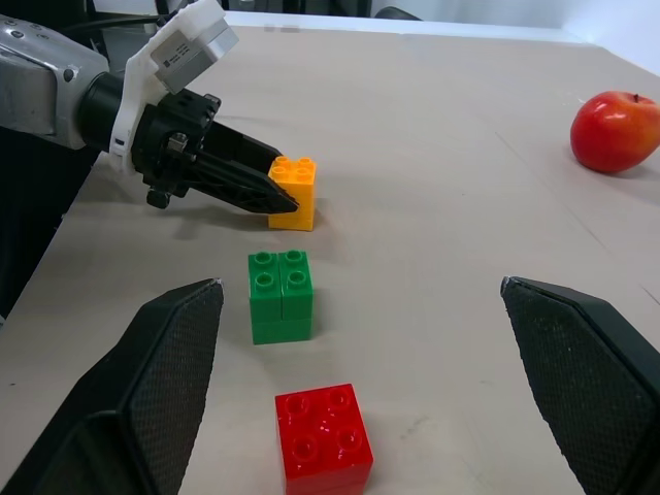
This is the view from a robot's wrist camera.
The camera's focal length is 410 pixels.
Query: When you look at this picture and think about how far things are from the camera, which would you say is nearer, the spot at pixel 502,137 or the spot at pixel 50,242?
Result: the spot at pixel 50,242
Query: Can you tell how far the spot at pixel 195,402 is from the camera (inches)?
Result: approximately 3.2in
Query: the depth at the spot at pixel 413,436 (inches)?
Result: approximately 6.9in
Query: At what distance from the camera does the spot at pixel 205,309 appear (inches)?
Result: approximately 3.5in
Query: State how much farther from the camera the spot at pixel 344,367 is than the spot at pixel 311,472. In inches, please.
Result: approximately 2.8in
